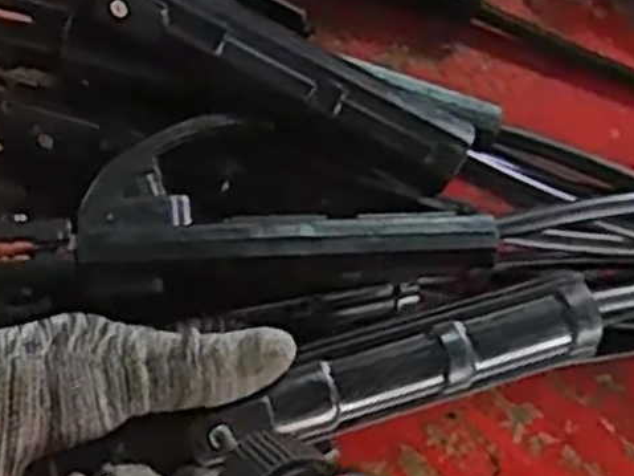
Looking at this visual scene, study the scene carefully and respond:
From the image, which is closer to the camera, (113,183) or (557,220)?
(113,183)

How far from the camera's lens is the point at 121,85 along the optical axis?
386 mm

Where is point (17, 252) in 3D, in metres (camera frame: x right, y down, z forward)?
(-0.109, 0.006, 0.340)

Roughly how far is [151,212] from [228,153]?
52mm

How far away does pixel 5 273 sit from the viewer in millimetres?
334

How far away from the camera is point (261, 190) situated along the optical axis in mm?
390

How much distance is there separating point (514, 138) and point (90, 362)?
224 mm

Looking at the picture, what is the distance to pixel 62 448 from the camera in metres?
0.298

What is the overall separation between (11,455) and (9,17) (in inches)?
7.47

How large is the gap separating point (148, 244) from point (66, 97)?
9.2 cm

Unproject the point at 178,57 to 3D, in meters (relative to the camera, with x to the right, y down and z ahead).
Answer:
(-0.055, -0.071, 0.368)

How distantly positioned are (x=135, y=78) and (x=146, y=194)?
5.8 centimetres

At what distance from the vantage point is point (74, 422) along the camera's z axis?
0.290 metres

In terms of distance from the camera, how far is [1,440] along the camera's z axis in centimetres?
28.6

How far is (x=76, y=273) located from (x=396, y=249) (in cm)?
11.8

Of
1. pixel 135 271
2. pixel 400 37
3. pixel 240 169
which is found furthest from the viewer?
pixel 400 37

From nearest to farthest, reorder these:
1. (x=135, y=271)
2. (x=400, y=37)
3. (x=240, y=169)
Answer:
(x=135, y=271) → (x=240, y=169) → (x=400, y=37)

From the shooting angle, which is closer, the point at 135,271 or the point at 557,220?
the point at 135,271

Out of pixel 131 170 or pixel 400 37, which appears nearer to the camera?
pixel 131 170

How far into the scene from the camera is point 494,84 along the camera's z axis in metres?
0.498

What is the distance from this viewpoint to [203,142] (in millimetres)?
384

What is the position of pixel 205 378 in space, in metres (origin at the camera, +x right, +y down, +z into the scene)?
(-0.036, 0.044, 0.303)

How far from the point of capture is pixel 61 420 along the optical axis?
0.944 ft
